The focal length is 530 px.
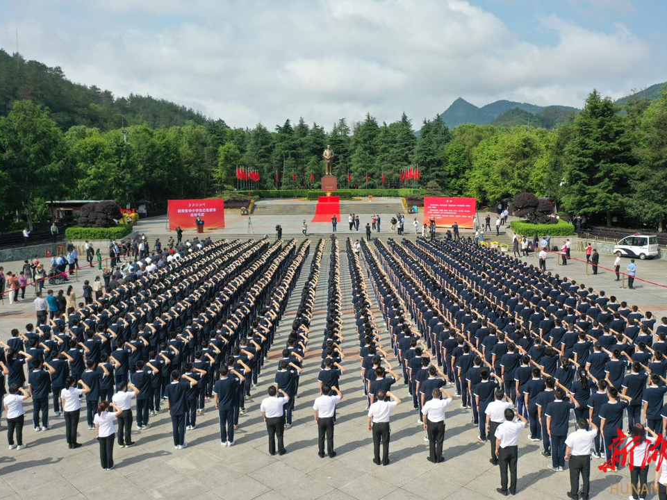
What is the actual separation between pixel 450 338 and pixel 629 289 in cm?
1522

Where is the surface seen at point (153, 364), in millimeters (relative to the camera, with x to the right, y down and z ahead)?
(-3364, 2135, 9974)

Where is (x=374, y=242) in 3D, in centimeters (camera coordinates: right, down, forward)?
(254, -46, 3298)

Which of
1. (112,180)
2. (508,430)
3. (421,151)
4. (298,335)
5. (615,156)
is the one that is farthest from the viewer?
(421,151)

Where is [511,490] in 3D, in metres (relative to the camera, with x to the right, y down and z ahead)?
(2.46, 3.34, 7.29)

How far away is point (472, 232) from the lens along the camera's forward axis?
39.0 m

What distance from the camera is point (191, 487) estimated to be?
25.3 ft

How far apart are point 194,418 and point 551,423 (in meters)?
6.10

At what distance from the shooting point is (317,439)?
9.30m

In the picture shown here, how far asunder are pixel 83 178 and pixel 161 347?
47676 millimetres

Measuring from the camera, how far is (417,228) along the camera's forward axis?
4232 cm

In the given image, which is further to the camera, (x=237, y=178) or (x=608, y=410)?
(x=237, y=178)

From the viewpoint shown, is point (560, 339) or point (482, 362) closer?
point (482, 362)

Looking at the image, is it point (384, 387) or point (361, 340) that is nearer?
point (384, 387)

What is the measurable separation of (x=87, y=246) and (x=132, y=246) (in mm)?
2526

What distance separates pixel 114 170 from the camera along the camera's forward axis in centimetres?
5461

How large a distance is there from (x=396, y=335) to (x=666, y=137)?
33699 millimetres

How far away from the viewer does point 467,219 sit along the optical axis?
39.1 metres

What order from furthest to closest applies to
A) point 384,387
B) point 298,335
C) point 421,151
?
point 421,151
point 298,335
point 384,387

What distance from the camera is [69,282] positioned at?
2576 cm

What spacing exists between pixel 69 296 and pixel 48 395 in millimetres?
8411

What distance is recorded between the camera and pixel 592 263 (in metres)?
25.7

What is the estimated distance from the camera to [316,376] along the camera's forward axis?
12.5 metres
